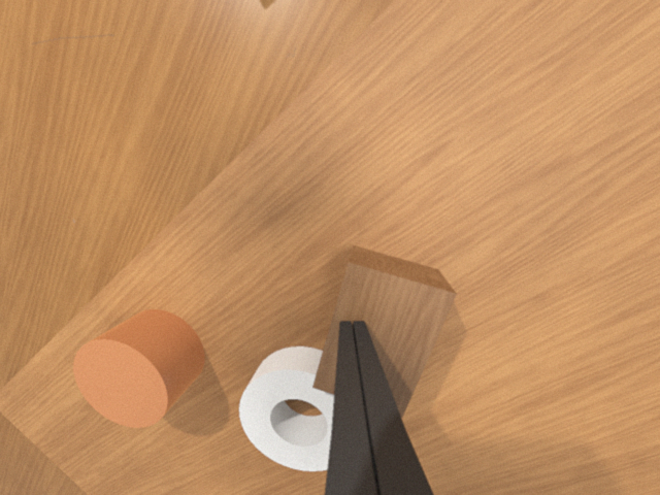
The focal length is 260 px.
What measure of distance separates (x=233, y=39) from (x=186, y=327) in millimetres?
152

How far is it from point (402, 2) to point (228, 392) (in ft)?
0.725

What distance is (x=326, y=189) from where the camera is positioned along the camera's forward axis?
0.124m

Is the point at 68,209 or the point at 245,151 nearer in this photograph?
the point at 245,151

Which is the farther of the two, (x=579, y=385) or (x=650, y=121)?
(x=579, y=385)

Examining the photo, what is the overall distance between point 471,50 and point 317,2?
0.214 feet

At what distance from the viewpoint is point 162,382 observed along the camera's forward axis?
0.130 m

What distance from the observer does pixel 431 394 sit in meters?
0.144

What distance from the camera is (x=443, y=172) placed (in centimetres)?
11.4

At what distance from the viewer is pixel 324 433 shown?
0.468 ft

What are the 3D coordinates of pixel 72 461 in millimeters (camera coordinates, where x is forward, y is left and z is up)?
(212, 211, -175)

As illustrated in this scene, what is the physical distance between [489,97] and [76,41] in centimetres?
19.2

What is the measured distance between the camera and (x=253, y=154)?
0.411 ft

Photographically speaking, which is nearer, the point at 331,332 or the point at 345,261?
the point at 331,332

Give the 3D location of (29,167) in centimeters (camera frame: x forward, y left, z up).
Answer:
(14.7, 17.1, 4.5)

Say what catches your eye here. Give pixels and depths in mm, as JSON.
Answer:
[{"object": "cylinder", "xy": [139, 367], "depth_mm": 130}, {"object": "block", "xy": [391, 316], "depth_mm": 106}]

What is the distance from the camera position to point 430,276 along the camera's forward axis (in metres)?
0.111

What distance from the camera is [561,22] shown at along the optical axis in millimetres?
96
